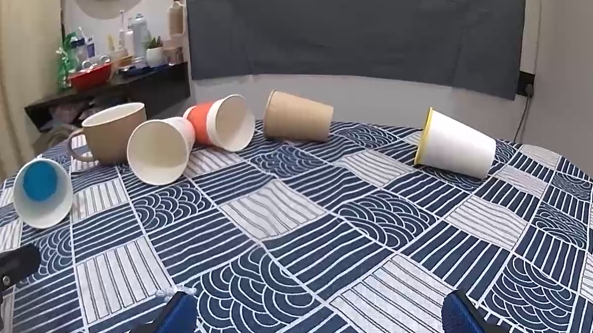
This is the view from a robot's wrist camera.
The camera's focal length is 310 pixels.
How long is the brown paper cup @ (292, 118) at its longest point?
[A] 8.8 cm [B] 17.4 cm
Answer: A
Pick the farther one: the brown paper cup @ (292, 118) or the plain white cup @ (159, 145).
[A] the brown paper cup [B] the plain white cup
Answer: A
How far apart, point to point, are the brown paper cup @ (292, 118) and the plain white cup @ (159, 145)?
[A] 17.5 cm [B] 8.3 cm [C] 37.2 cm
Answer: A
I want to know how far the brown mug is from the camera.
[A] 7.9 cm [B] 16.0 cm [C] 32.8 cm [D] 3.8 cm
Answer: C
